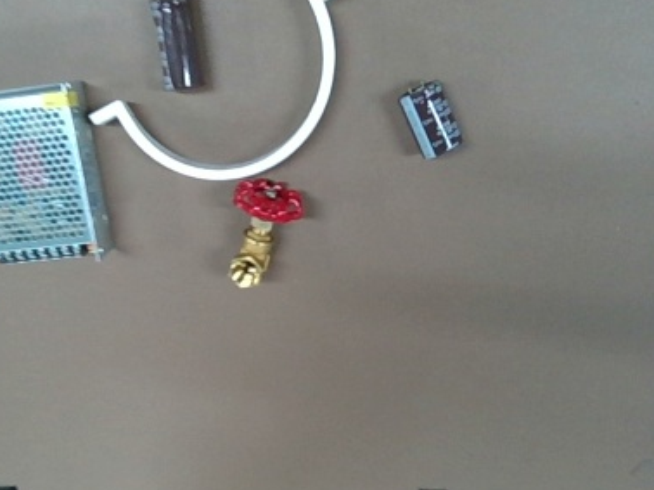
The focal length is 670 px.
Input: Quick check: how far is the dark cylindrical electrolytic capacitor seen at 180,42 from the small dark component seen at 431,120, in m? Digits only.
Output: 0.178
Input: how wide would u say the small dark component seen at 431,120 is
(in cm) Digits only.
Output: 3.1
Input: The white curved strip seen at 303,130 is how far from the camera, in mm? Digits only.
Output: 469
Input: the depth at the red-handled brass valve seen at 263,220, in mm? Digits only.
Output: 484
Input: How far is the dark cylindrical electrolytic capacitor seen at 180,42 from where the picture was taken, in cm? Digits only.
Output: 45.5
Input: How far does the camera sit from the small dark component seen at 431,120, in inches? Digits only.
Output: 17.9
